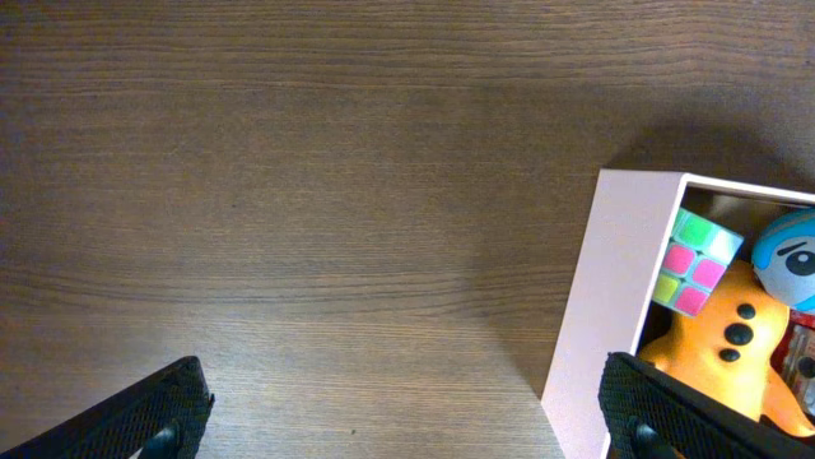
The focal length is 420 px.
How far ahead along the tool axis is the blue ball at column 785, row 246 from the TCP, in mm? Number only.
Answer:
131
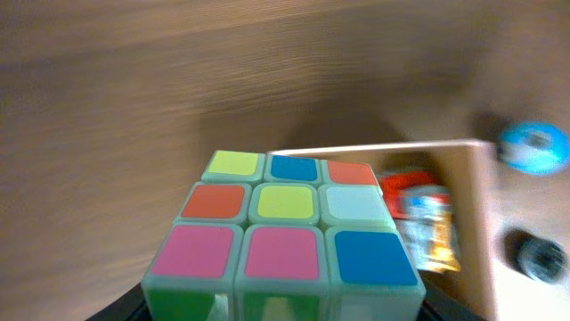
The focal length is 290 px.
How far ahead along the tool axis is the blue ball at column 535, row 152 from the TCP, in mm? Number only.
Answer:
217
